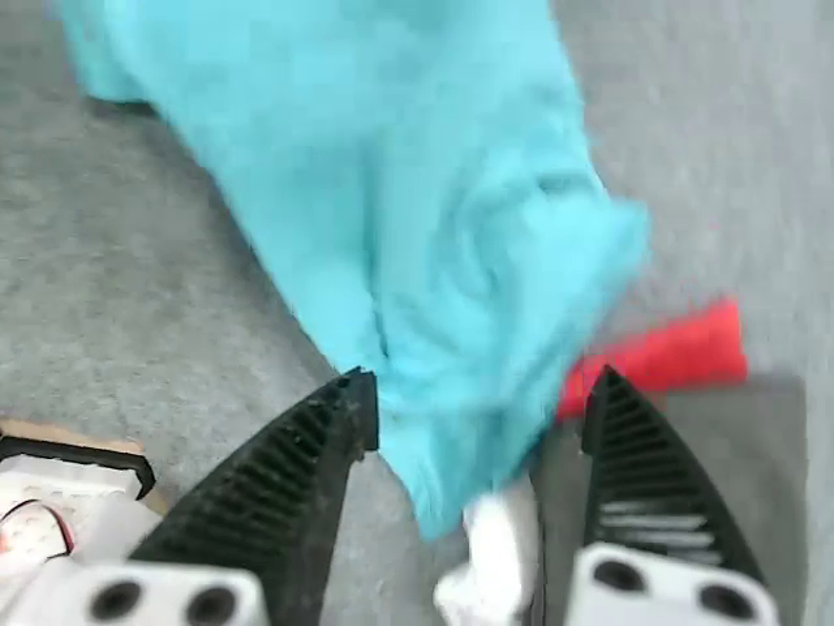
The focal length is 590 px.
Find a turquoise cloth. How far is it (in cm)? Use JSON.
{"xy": [417, 222], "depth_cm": 24.7}
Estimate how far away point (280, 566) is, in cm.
8.4
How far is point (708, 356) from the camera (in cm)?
28.4
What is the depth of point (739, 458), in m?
0.285
